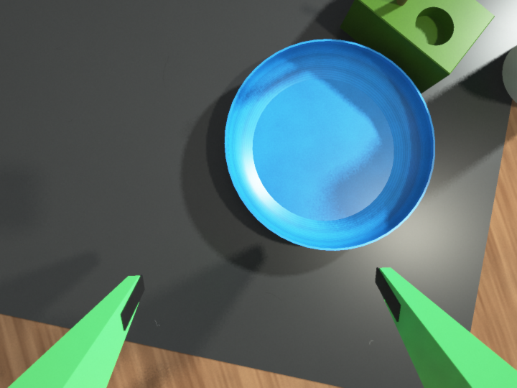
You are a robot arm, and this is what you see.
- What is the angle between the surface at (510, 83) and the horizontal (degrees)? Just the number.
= 90
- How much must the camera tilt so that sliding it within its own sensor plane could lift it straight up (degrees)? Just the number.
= 85
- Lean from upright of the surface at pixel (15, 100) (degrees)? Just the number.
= 90
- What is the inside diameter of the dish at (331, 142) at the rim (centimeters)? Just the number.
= 11.7
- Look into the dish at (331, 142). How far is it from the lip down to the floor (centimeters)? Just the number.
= 1.8
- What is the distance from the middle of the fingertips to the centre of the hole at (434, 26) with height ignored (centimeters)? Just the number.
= 16.3
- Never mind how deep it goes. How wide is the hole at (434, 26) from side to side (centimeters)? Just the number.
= 2.2
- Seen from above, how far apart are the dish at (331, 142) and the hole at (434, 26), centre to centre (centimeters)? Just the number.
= 8.4
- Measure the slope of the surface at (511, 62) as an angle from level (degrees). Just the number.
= 90
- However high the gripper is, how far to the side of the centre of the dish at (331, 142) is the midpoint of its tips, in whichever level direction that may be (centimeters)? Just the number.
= 7.9
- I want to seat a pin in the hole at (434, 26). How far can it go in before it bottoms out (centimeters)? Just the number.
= 0.9
